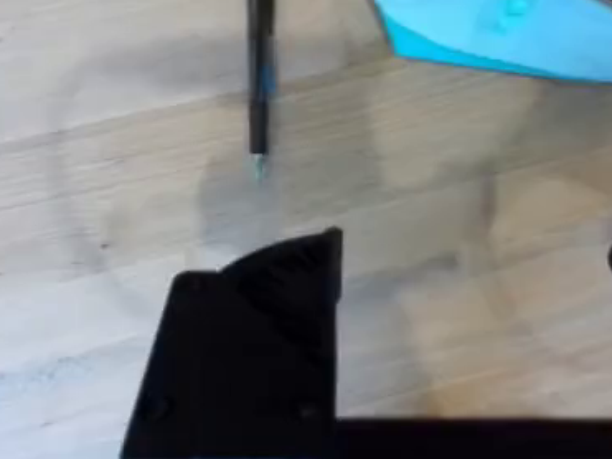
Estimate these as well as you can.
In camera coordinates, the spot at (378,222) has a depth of forty centimetres.
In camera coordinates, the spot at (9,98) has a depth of thirty-seven centimetres.
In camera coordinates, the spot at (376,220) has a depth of forty centimetres.
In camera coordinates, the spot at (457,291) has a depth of forty-two centimetres.
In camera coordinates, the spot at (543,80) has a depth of forty centimetres.
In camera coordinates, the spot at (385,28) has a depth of thirty-eight centimetres.
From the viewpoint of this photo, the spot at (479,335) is forty-three centimetres away.
